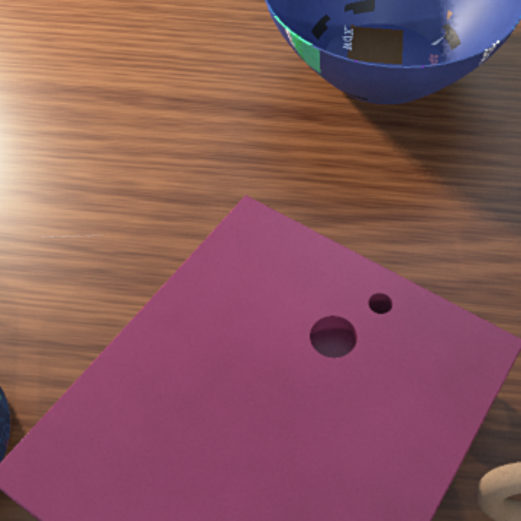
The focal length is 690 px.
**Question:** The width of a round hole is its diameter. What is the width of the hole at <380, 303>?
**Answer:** Approx. 1.0 cm.

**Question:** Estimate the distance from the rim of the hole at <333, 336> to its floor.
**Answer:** Approx. 1.0 cm.

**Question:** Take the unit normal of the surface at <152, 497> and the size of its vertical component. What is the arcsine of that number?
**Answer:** Approx. 90 deg.

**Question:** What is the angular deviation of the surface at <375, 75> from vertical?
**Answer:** Approx. 21 deg.

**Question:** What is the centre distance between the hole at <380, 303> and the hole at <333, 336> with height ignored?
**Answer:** Approx. 2.5 cm.

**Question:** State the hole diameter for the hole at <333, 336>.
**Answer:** Approx. 1.9 cm.

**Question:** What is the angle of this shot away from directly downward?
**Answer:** Approx. 35 deg.

